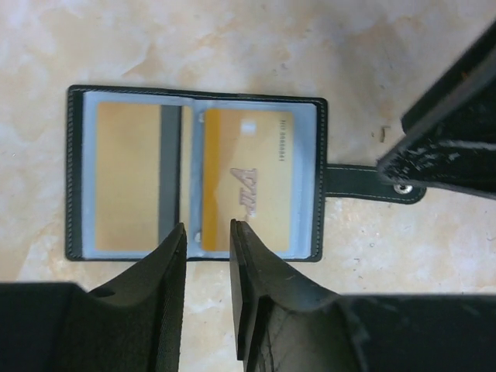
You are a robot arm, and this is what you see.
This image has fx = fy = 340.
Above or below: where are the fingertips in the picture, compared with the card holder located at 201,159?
below

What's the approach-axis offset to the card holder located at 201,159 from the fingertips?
0.063 m

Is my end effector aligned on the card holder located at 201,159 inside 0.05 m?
yes

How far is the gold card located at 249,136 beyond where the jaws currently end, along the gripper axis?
0.076 m

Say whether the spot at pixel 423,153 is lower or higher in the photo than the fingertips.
higher

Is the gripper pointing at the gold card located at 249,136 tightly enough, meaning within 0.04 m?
yes

